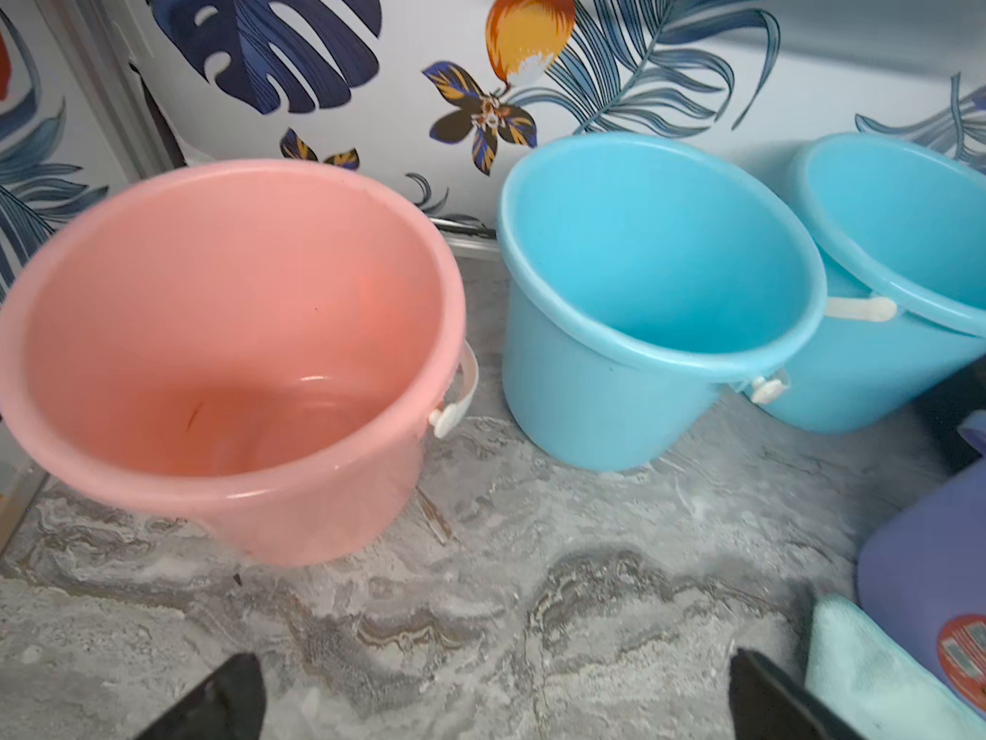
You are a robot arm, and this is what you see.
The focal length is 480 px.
Along the camera's viewing axis, the pale mint cloth is 32.3cm out.
The pink bucket has a width of 21.2cm.
The pink bucket appears at a camera distance of 34.7cm.
